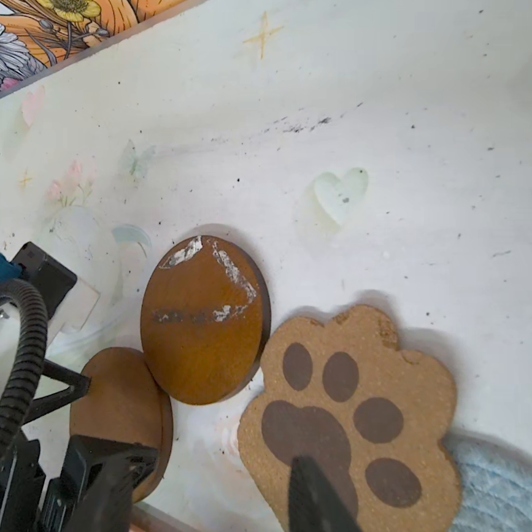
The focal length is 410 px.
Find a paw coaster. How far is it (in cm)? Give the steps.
Pixel: (357, 401)
Opposite edges: (238, 434), (449, 423)
Size in the image = √((449 - 238)² + (434 - 423)²) = 211 px
True size ≈ 11.7 cm
Depth = focal length · true size / size in the image = 410 · 11.7 / 211 = 22.7 cm
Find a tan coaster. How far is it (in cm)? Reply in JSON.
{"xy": [205, 299], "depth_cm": 28.5}
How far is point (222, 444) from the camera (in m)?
0.269
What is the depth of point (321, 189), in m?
0.258
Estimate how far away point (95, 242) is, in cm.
38.7
